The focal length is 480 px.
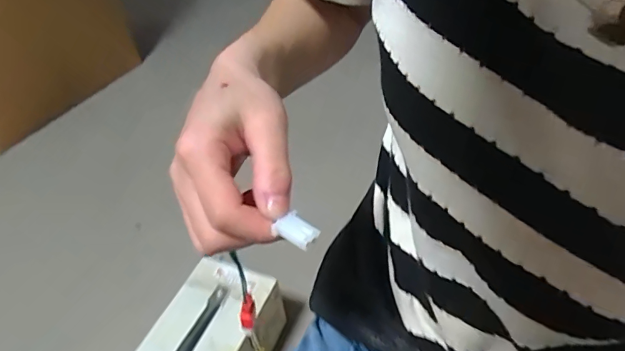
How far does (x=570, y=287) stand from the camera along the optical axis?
19.9cm

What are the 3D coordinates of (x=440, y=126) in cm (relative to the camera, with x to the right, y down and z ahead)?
(5.8, -2.2, 21.4)

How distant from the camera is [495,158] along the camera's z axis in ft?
0.649

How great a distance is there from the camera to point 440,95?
0.208 metres

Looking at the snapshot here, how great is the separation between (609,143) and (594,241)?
38 millimetres

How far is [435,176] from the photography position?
0.228 metres

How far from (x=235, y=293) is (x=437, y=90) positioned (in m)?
0.632

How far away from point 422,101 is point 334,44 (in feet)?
0.613

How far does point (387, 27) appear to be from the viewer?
0.242m

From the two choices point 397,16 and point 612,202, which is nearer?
point 612,202

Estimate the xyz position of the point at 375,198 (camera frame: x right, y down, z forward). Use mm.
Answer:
(51, 18, 385)

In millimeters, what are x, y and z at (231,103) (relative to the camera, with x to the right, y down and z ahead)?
(-40, -35, 232)

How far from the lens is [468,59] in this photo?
0.652ft

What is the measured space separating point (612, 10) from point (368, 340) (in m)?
0.280

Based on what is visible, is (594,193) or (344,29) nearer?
(594,193)

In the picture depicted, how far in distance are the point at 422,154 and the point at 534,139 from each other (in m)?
0.055

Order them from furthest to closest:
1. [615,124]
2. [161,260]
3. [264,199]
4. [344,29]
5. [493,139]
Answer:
[161,260] > [344,29] > [264,199] > [493,139] > [615,124]

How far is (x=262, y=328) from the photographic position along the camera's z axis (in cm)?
75.6

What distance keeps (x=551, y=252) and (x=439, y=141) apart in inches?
2.61

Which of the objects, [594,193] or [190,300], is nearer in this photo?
[594,193]

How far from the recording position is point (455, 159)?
216 millimetres

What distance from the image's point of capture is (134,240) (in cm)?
160.1

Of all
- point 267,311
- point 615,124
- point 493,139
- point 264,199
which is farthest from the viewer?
point 267,311
